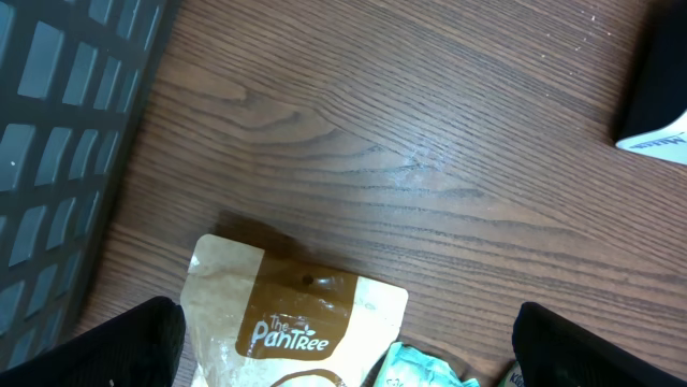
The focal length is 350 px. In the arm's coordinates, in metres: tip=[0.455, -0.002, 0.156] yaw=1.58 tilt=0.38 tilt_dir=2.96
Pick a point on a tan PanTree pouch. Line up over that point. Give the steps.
Tan PanTree pouch: at (294, 321)
Going straight down, the gripper lands at: (325, 222)
Gap right in the image ≈ -0.021 m
Gap up in the image ≈ -0.060 m
Image right, in the arm's axes = (cos(yaw), sin(yaw)) = (cos(1.58), sin(1.58)) = (-0.009, 1.000)
Image up, in the arm's axes = (-sin(yaw), cos(yaw)) = (-1.000, -0.009)
Move = gap right × image right + gap up × image up = -0.021 × (-0.009, 1.000) + (-0.060) × (-1.000, -0.009) = (0.060, -0.020) m
Target = tip + move = (0.455, -0.002) + (0.060, -0.020) = (0.515, -0.022) m
Length of the move = √(0.060² + (-0.020)²) = 0.063 m
Already lined up (within 0.02 m)? 0.063 ≥ 0.02, so no
